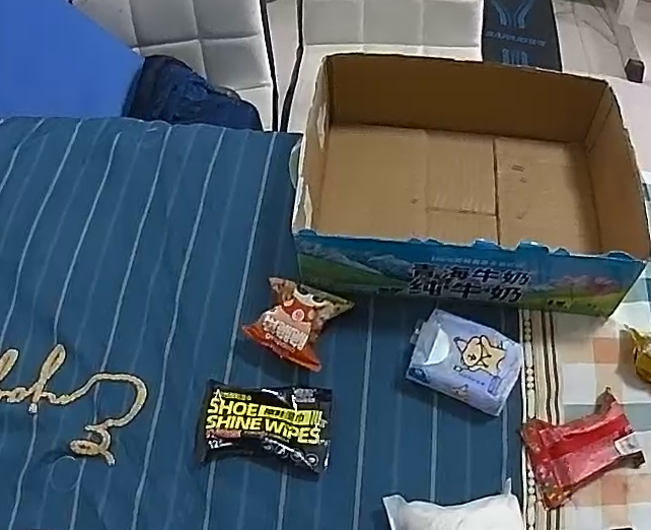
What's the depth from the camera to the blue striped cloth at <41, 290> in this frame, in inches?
It's roughly 26.5 in from the lens.
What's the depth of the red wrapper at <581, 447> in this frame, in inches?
It's roughly 20.9 in from the lens.
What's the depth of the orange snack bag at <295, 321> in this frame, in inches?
It's roughly 24.0 in from the lens.
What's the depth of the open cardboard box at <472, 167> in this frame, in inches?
It's roughly 29.6 in from the lens.
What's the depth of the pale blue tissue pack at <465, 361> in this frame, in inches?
It's roughly 23.3 in from the lens.
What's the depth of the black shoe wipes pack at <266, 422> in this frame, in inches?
It's roughly 22.6 in from the lens.
